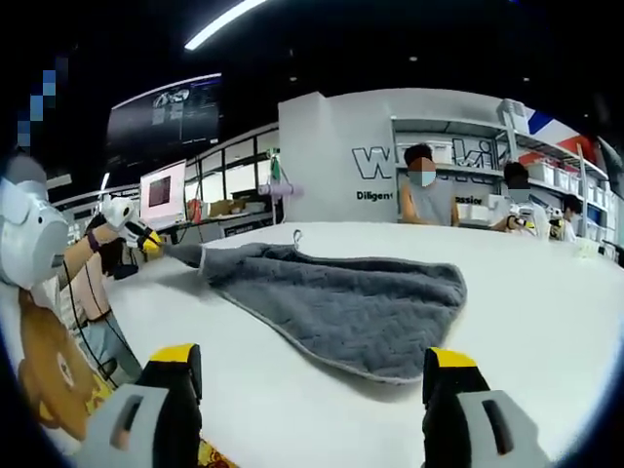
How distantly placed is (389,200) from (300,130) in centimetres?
166.7

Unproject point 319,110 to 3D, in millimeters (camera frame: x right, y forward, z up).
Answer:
(90, 2533, 2087)

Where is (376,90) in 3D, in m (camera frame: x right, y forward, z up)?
(0.913, 2.169, 2.311)

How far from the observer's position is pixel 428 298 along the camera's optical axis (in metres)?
0.264

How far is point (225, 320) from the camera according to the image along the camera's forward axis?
10.54 inches

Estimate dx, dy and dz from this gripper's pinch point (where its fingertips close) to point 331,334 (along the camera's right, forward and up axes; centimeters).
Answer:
(0.9, 8.8, -3.9)

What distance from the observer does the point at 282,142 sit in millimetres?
2845

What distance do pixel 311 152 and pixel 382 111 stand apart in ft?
3.975

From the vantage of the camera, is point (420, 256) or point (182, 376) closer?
point (182, 376)

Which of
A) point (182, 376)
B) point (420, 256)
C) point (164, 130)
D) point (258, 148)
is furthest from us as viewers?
point (258, 148)

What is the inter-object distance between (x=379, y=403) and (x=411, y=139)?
2.764 meters

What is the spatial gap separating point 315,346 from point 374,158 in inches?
108.36

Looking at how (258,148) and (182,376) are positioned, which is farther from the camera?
(258,148)

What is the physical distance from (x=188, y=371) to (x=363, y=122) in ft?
9.994

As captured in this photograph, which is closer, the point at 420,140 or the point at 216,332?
the point at 216,332

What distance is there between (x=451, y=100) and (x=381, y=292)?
10.405 ft

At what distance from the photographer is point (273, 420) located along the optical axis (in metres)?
0.119

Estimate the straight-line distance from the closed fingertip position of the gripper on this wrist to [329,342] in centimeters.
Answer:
8.8

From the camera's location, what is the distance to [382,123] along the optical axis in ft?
7.502

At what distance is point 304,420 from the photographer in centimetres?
11.9

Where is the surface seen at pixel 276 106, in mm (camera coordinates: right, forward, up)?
(-639, 2881, 2506)

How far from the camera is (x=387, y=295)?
294 mm

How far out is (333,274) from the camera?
343mm

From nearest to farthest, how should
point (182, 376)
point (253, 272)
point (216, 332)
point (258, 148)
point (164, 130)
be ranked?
point (182, 376), point (216, 332), point (253, 272), point (164, 130), point (258, 148)

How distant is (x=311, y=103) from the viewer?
2538 millimetres

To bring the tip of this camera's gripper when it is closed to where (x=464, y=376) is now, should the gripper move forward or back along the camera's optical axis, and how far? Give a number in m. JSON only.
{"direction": "back", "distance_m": 0.070}

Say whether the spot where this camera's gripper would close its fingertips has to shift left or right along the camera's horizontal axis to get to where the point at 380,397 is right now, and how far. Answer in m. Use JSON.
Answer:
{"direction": "right", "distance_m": 0.046}
